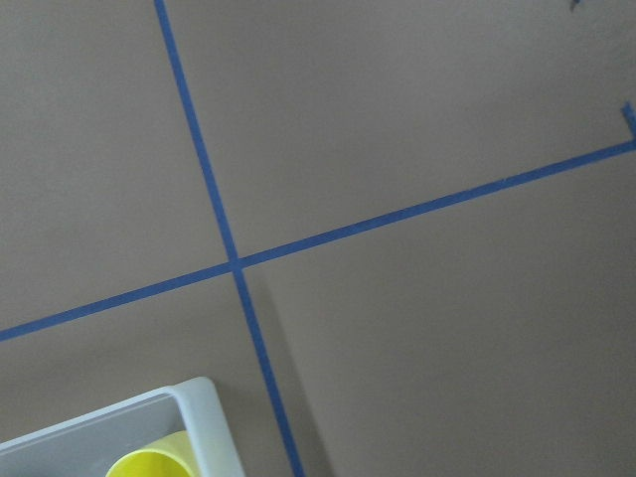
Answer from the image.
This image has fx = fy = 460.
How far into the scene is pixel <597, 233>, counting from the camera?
around 16.7in
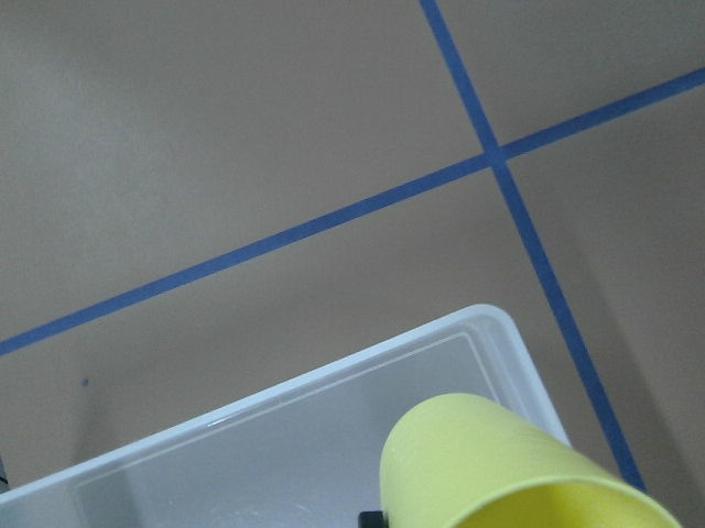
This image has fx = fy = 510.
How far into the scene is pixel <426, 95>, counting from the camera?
around 13.8in
